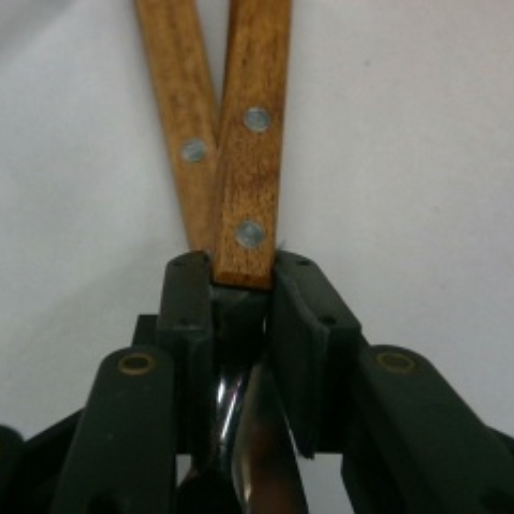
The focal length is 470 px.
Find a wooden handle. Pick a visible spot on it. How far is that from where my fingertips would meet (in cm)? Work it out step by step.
Where the fingertips would meet: at (238, 288), depth ~ 11.4 cm
Wooden handle: at (266, 69), depth ~ 9.1 cm
Forward = object depth - fingertip depth = 9.1 - 11.4 = -2.3 cm
Right of the fingertips ~ 0.4 cm
Down from the fingertips ~ -4.4 cm
Straight-line distance = sqrt(forward**2 + right**2 + down**2) = sqrt((-2.3)**2 + 0.4**2 + (-4.4)**2) = 5.0 cm
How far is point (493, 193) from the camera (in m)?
0.127
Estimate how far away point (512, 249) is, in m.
0.125
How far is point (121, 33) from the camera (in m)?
0.130
